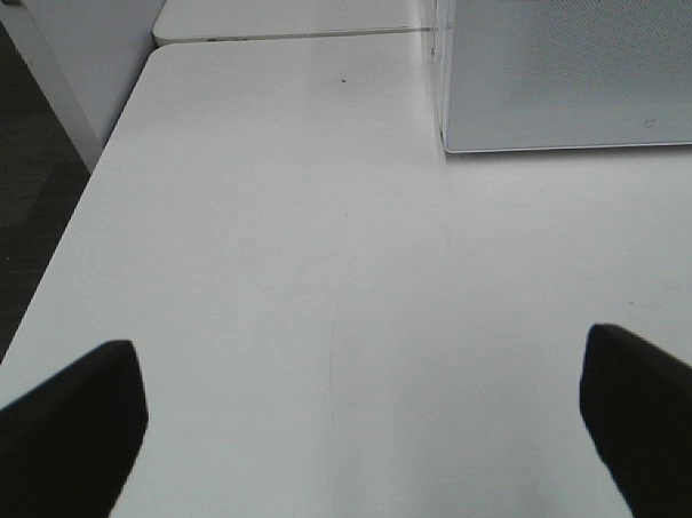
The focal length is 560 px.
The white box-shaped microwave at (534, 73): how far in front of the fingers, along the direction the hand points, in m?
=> about 0.373 metres
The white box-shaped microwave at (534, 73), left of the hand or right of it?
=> right
